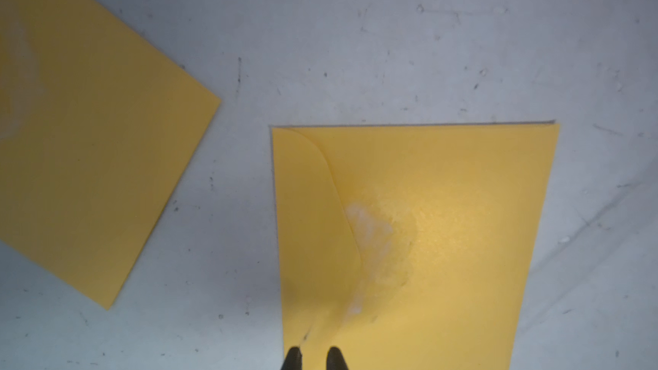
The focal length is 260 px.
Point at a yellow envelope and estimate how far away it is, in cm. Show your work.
Location: (410, 208)
Endpoints: (279, 253), (532, 248)
Span in pixels = √((532 - 279)² + (253 - 248)²) = 253 px
Actual span ≈ 10.9 cm
Depth = focal length · actual span / span in pixels = 260 · 10.9 / 253 = 11.2 cm
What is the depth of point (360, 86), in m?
0.10
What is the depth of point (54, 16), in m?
0.10
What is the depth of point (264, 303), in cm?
12.3
